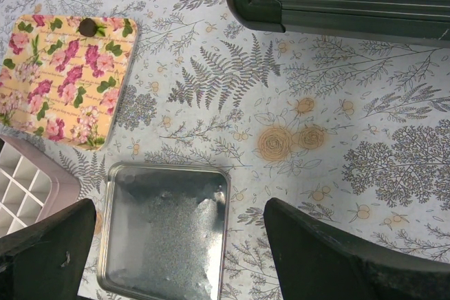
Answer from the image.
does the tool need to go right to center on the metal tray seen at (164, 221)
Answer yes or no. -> no
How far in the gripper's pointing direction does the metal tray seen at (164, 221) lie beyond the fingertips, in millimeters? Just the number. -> 124
